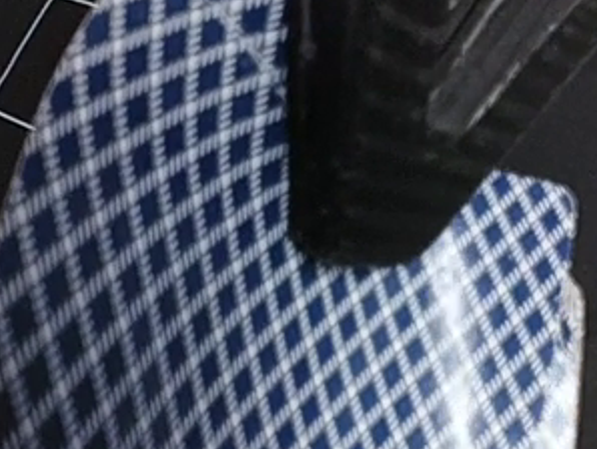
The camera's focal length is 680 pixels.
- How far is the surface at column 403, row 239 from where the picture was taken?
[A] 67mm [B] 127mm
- [A]
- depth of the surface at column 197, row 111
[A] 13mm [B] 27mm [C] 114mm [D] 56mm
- [D]
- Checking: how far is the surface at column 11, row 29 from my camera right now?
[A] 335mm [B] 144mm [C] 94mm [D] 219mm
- [A]
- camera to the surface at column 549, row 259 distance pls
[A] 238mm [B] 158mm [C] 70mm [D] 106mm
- [C]
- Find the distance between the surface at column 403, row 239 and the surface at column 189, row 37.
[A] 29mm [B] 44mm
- [A]
